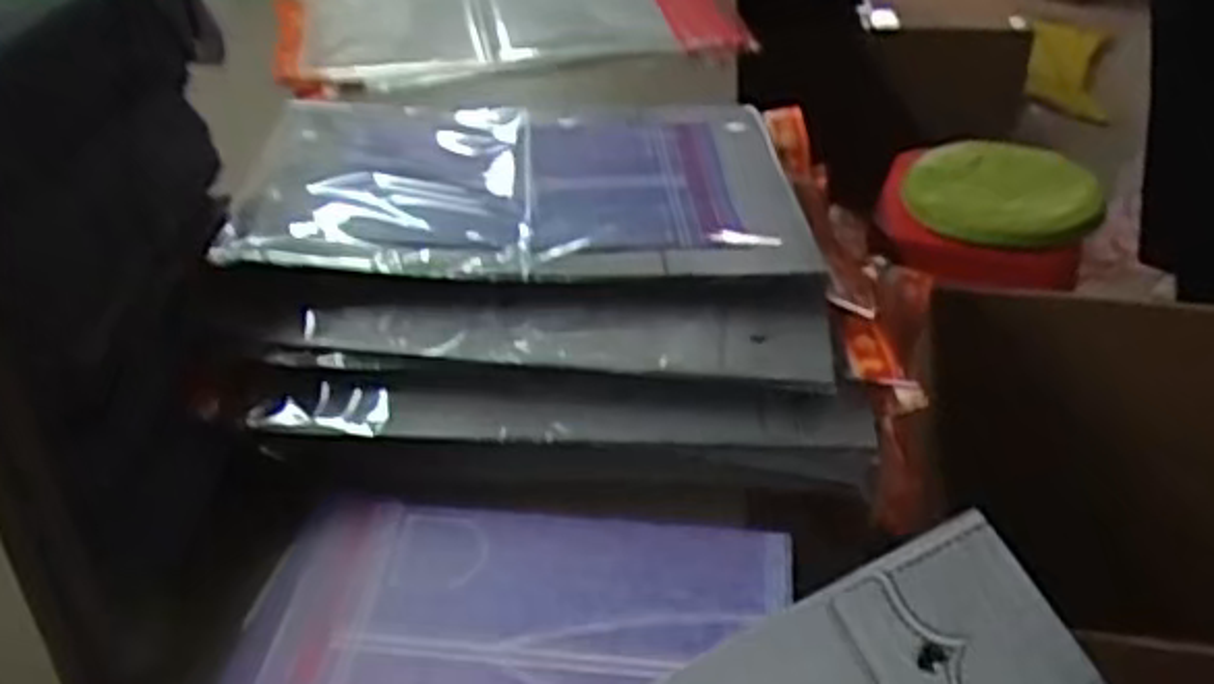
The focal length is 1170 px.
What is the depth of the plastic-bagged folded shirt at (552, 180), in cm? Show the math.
Endpoints: (210, 247), (820, 255)
Physical span: about 44.1 cm
Span in pixels = sqrt((820 - 210)^2 + (255 - 247)^2) = 610 px
Depth = focal length * physical span / span in pixels = 1170 * 44.1 / 610 = 84.6 cm
